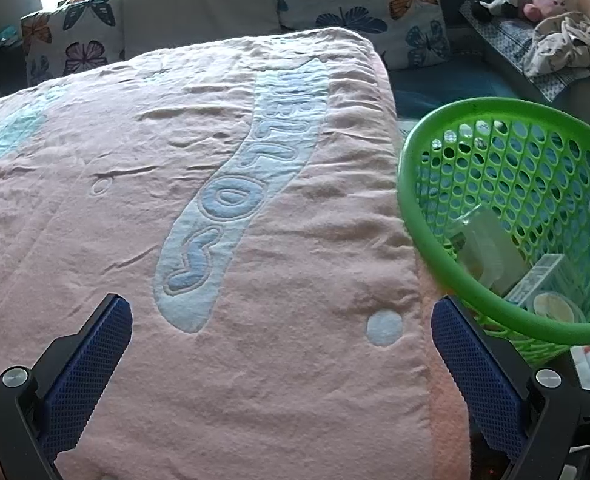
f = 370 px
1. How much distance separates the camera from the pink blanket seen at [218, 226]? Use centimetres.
The camera sees the pink blanket seen at [218, 226] at a depth of 28.1cm.
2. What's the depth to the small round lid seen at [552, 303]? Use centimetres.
The distance from the camera to the small round lid seen at [552, 303] is 29.0cm.
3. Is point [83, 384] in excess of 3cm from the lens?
yep
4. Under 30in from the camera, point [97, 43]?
nope
